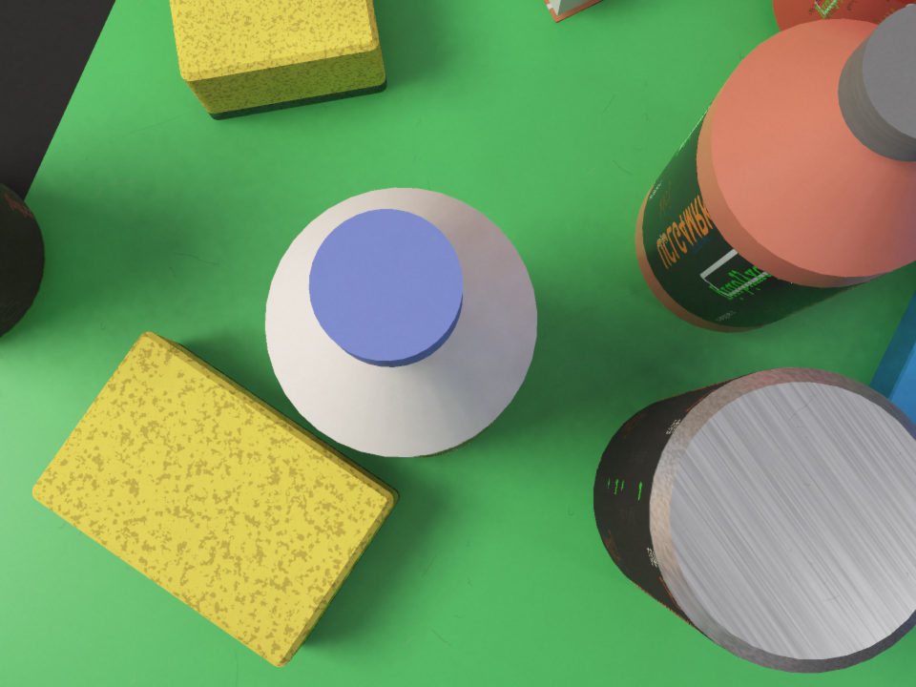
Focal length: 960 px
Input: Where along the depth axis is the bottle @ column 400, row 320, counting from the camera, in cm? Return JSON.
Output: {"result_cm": 18.6}
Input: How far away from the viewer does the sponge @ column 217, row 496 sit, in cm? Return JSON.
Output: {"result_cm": 30.8}
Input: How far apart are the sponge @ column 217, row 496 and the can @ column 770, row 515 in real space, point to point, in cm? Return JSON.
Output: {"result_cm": 17.0}
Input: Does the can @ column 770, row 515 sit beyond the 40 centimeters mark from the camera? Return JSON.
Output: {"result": false}
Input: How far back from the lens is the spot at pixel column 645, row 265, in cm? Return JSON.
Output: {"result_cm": 34.2}
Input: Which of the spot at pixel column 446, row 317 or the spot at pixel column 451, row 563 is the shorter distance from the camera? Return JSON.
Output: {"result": "spot at pixel column 446, row 317"}
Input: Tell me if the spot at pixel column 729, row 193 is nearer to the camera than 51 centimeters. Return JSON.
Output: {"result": true}
